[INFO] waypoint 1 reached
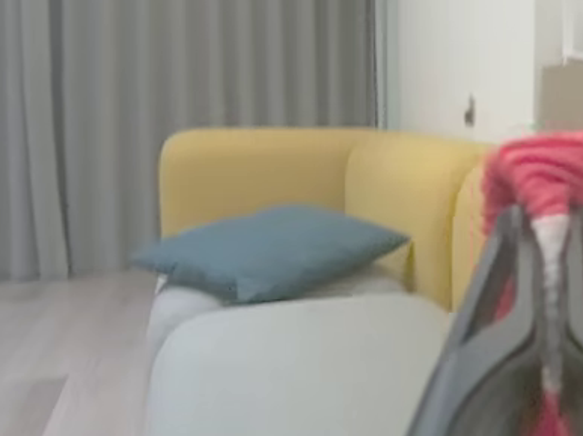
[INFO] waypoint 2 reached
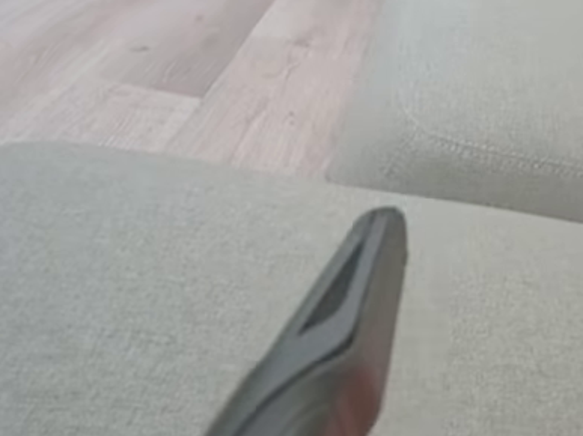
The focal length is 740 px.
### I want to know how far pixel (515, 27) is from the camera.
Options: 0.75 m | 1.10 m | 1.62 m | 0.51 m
0.75 m

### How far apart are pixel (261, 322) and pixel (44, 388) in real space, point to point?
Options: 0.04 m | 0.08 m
0.08 m

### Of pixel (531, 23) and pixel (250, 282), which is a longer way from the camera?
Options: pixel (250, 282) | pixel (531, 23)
pixel (531, 23)

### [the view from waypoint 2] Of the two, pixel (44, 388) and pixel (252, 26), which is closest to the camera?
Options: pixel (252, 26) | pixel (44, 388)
pixel (44, 388)

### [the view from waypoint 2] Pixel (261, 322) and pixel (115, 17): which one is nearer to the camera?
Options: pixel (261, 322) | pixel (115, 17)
pixel (261, 322)

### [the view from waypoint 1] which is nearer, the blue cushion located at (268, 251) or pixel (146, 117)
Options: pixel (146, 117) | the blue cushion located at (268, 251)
the blue cushion located at (268, 251)

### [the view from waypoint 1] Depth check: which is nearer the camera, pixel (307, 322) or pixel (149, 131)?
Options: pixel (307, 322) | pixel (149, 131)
pixel (307, 322)

